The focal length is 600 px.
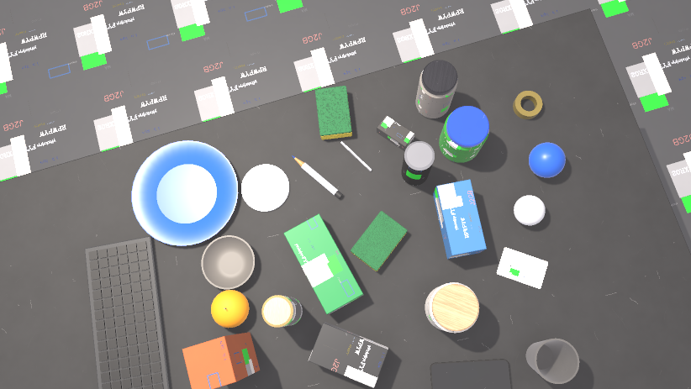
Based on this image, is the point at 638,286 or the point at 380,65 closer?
the point at 638,286

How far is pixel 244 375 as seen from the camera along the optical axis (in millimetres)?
977

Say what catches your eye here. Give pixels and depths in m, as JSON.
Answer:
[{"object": "ball", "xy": [529, 210], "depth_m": 1.082}, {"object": "sponge", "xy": [378, 241], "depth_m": 1.116}, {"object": "cup", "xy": [553, 360], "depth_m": 1.075}, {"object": "keyboard", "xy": [128, 326], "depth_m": 1.116}]

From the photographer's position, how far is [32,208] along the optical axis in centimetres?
118.8

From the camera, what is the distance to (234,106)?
2.026 m

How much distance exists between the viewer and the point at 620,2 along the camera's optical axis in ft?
6.659

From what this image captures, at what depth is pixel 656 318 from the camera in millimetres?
1086

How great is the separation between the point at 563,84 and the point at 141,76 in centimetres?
145.1

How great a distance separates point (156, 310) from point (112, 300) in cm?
8.7

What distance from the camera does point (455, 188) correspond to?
1.076m

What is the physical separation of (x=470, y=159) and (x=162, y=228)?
608 millimetres

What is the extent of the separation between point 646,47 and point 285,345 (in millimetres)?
1630

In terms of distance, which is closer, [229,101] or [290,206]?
[290,206]

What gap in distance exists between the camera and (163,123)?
2.026 m

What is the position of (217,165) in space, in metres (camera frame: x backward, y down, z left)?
(-1.174, -0.056, 0.252)

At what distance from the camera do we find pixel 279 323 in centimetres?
98.8

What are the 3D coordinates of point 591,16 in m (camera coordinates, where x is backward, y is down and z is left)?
(-1.208, -0.364, -0.502)
